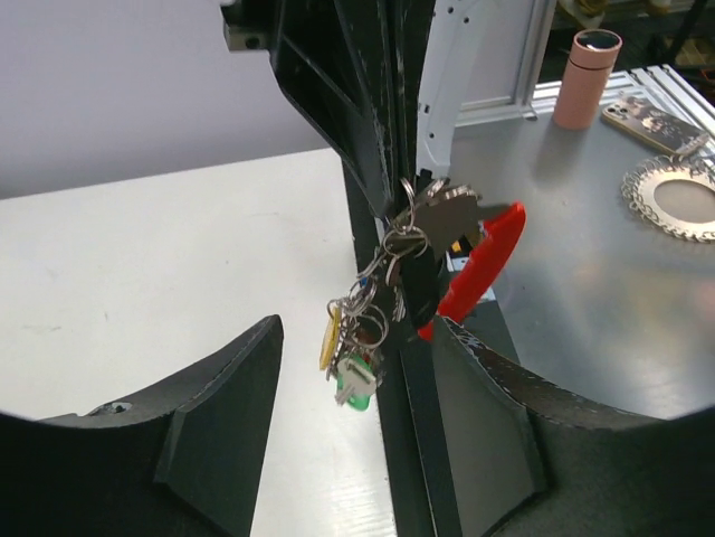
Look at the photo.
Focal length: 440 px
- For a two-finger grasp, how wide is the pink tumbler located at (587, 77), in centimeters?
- Approx. 6.4 centimeters.
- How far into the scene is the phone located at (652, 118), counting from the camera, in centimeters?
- Approx. 70.0 centimeters.
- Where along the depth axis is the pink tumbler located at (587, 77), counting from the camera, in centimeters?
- Approx. 64.9 centimeters.
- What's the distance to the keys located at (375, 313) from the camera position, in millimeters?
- Approx. 190 millimeters.
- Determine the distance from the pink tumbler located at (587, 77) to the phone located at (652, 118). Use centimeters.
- Approx. 14.9 centimeters.
